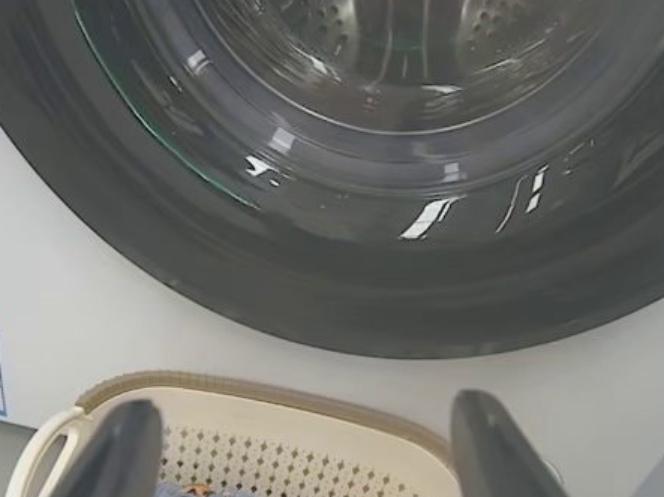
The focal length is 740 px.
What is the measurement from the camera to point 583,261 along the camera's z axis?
400 millimetres

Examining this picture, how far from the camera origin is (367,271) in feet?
1.407

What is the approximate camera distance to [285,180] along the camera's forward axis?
44.2 cm

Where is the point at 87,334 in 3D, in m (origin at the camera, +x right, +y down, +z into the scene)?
(-0.175, 0.062, 0.526)

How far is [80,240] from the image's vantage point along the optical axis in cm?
47.8

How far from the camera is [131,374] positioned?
1.669 feet

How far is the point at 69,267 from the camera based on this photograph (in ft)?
1.616

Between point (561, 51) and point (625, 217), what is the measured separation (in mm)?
99

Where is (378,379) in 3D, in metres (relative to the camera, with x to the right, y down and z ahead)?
(0.032, 0.094, 0.522)

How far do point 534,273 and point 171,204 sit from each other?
8.13 inches

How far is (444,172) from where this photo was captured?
44.3 cm

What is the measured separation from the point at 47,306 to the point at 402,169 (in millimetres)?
265

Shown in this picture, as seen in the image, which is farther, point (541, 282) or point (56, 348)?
point (56, 348)

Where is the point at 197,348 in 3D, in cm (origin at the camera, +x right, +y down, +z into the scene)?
(-9.6, 7.1, 52.2)

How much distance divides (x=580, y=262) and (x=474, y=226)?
0.060m

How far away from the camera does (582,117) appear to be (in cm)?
40.9

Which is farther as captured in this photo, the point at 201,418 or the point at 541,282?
the point at 201,418

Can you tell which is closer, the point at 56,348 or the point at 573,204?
the point at 573,204

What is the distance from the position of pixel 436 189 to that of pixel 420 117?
0.147ft

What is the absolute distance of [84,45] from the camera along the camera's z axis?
0.387m

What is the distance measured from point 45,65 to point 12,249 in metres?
0.155
